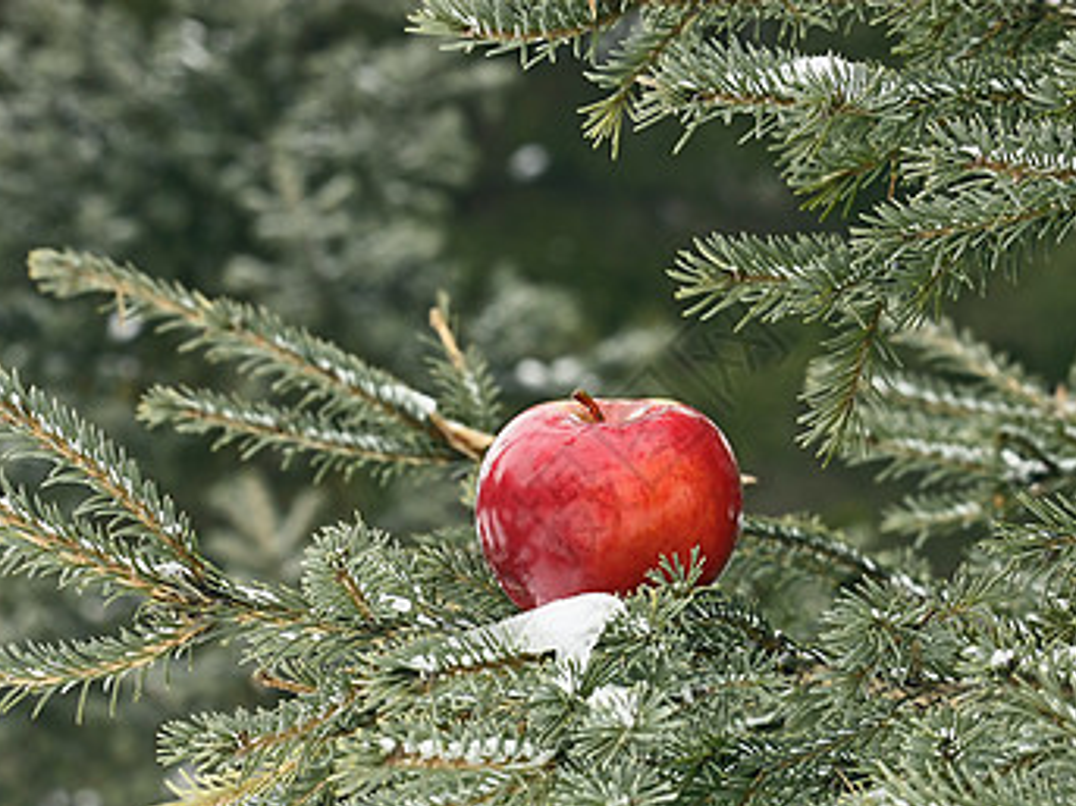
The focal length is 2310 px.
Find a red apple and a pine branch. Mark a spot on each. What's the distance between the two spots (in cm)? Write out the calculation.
Red apple: at (603, 497), depth ≈ 63.8 cm
Pine branch: at (287, 434), depth ≈ 77.7 cm
Gap across the image ≈ 10.8 cm
Depth gap = 77.7 - 63.8 = 13.9 cm
Distance = sqrt(gap across the image^2 + depth gap^2) = sqrt(10.8^2 + 13.9^2) = 17.6 cm
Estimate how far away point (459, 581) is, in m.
0.681
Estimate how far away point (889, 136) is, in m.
0.602
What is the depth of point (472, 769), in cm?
53.8
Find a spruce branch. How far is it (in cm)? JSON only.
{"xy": [268, 355], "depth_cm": 78.1}
